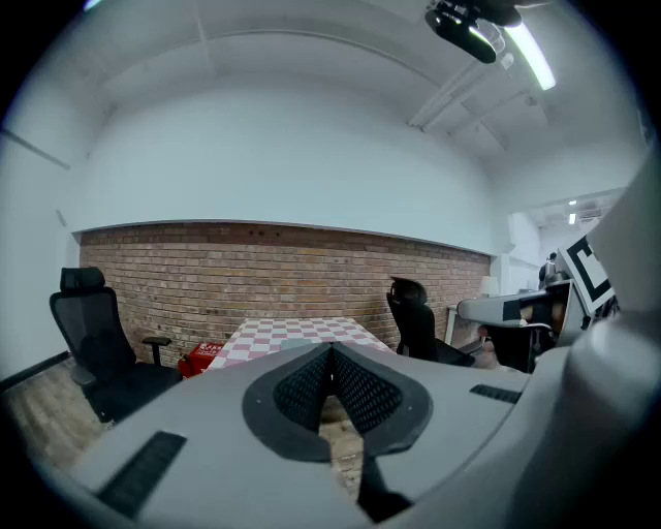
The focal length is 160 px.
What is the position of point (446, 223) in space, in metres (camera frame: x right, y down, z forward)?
(1.208, -0.441, 1.365)

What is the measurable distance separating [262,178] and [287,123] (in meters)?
0.545

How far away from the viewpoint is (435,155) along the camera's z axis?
1364 mm

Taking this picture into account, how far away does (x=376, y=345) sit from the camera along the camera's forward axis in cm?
73.9

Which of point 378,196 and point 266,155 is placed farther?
point 378,196

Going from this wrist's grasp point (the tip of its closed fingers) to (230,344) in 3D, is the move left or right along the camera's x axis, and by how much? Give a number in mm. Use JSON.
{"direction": "left", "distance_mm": 486}

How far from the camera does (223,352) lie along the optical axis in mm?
558

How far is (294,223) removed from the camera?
3.251 feet

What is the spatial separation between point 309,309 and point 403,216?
1075mm

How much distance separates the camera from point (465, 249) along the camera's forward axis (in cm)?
147.4

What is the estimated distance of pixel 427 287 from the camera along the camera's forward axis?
144.6cm

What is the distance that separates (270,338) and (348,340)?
426 mm

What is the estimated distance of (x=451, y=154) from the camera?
1459mm

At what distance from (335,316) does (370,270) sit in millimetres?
475

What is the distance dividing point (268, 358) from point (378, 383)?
0.064 m

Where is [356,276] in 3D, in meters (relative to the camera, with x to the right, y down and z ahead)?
(0.218, 0.081, 1.241)

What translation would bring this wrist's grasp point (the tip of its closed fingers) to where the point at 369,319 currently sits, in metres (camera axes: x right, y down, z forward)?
(0.328, 0.402, 1.158)

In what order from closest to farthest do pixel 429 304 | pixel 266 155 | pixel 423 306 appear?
1. pixel 423 306
2. pixel 266 155
3. pixel 429 304

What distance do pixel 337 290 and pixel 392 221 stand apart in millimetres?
712

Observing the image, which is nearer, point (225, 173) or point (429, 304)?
point (225, 173)

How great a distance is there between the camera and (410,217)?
1232 mm

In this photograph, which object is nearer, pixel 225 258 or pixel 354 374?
pixel 354 374

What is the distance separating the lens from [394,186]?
1192 mm

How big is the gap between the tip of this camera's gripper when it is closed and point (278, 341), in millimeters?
766

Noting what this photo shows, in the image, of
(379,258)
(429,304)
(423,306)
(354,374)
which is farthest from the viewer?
(429,304)

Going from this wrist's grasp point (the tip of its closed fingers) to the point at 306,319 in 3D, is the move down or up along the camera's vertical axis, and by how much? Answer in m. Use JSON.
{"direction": "down", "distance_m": 0.341}

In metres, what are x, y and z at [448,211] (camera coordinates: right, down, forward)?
(1.272, -0.589, 1.383)
